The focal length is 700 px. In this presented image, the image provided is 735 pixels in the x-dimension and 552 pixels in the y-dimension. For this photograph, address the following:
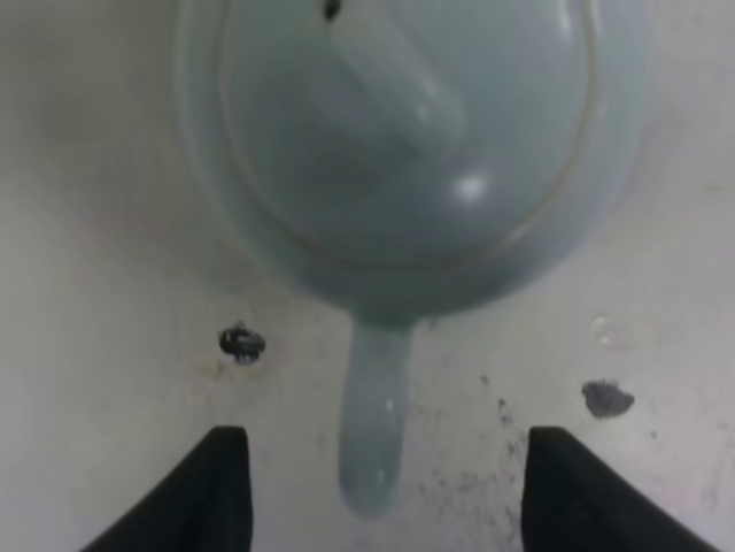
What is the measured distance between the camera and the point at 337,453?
0.602 feet

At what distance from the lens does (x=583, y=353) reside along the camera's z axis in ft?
0.564

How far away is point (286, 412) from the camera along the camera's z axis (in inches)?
7.18

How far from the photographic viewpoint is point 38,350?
0.185 m

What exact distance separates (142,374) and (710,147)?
14.9cm

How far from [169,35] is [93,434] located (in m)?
0.105

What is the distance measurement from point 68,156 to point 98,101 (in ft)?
0.052

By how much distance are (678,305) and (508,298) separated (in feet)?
0.130

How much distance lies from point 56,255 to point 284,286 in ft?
0.193

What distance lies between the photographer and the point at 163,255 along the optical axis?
0.177 m

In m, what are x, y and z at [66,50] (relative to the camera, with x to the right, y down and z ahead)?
(-0.071, -0.053, 0.169)

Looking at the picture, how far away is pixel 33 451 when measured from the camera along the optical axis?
0.630 ft

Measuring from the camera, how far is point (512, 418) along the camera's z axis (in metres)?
0.177

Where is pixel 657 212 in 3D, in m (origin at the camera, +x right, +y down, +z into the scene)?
(0.068, -0.014, 0.163)

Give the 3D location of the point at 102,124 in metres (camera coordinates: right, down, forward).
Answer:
(-0.064, -0.036, 0.171)

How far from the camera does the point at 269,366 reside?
18.0 centimetres

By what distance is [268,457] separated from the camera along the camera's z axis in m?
0.186

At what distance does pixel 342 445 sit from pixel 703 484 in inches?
3.57
